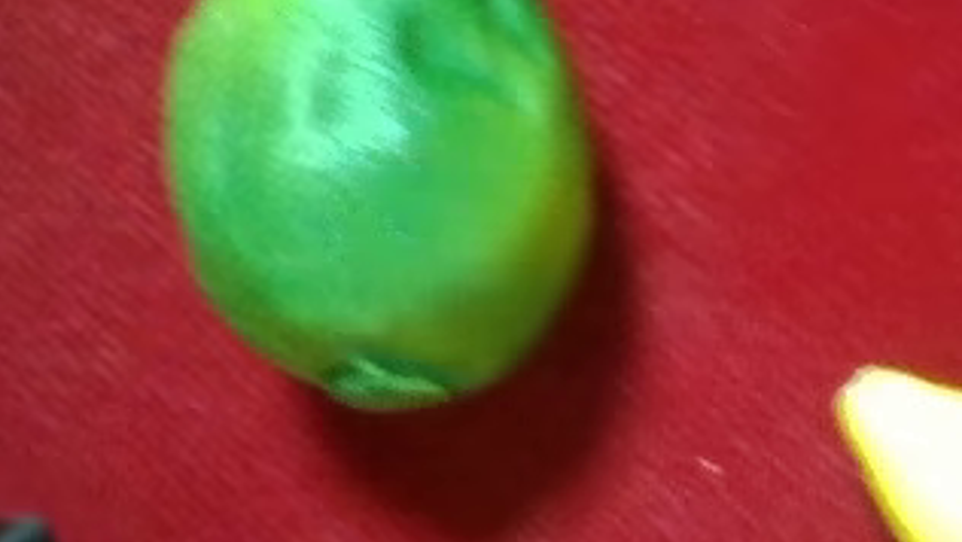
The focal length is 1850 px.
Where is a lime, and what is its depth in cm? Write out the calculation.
Position in the image: (379, 141)
Endpoints: (175, 203), (577, 91)
Size in the image = √((577 - 175)² + (203 - 91)²) = 417 px
Real size ≈ 6.1 cm
Distance from the camera = focal length · real size / size in the image = 1850 · 6.1 / 417 = 27.1 cm
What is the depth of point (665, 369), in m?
0.312
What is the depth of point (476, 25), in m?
0.274
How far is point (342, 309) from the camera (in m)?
0.261
